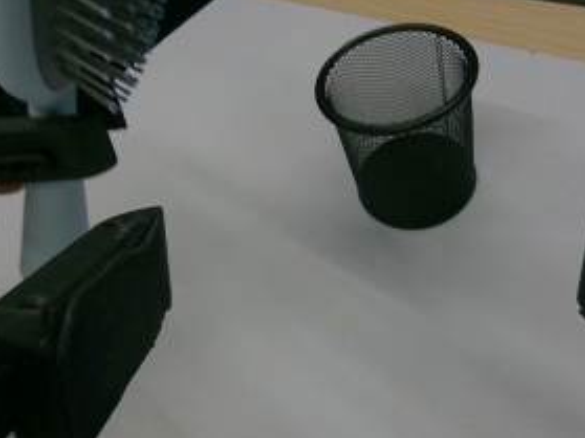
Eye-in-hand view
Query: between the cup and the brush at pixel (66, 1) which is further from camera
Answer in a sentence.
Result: Of the cup and the brush at pixel (66, 1), the more remote from the camera is the cup.
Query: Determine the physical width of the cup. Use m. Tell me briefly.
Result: For the cup, the width is 0.075m.
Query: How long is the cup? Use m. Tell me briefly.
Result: Lengthwise, the cup comes in at around 0.126m.
